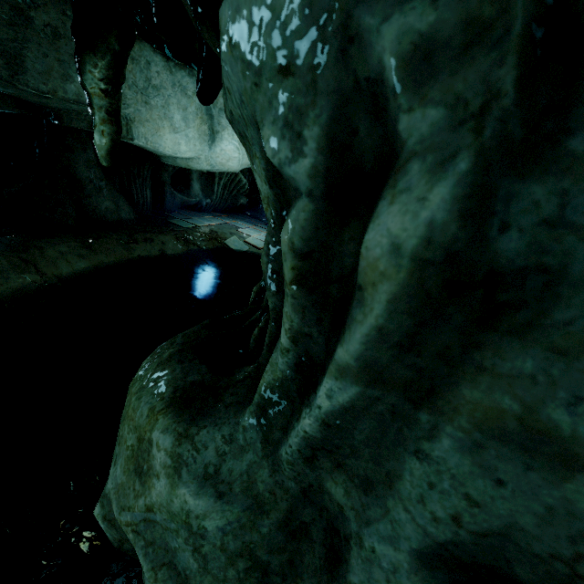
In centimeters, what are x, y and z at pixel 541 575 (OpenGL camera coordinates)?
(50, -57, -59)

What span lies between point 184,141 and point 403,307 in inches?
271

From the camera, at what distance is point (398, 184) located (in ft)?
1.81

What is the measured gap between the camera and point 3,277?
5055 millimetres

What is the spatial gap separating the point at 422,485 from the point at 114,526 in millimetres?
1502

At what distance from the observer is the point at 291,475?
3.36 feet

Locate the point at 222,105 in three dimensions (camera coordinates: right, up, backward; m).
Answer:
(-1.38, 3.70, -5.79)

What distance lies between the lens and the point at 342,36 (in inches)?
22.0

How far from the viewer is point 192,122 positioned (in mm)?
5988

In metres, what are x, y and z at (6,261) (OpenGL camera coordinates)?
(-5.15, 0.55, -5.27)

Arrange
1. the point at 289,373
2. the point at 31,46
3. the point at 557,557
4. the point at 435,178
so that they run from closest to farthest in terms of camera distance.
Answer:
the point at 435,178
the point at 557,557
the point at 289,373
the point at 31,46

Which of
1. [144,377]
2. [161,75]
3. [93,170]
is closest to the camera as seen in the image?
[144,377]

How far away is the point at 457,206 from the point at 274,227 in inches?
29.1

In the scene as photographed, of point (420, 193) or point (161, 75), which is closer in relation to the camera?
point (420, 193)

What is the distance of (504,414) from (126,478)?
1.48m

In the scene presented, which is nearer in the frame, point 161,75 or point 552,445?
point 552,445

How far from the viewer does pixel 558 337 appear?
49 centimetres

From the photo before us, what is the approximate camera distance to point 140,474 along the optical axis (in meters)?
1.24

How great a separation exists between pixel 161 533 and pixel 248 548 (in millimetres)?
374

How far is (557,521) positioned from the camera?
1.75 ft

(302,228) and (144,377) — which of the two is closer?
(302,228)

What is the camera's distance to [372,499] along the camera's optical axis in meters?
0.82

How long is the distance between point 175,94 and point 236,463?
644 cm
